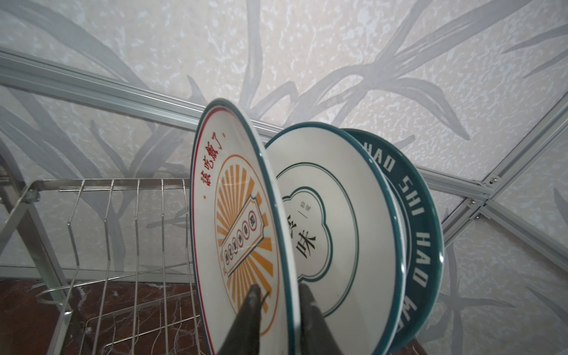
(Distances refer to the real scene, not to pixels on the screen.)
Between the spot at (x=283, y=248) and the spot at (x=127, y=166), the distance is 387 millimetres.
From the look of it, the spot at (x=386, y=15) is 287 millimetres from the camera.
Looking at the spot at (x=283, y=248) and the spot at (x=333, y=162), the camera sits closer to the spot at (x=283, y=248).
Along the camera's viewing axis, the spot at (x=112, y=272) is 452 millimetres out.
The spot at (x=279, y=257) sits 67 millimetres from the camera.
